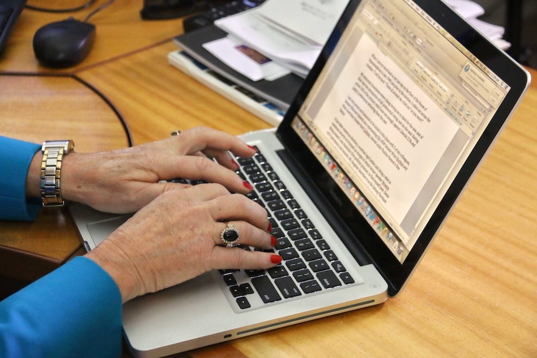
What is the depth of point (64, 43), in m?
1.363
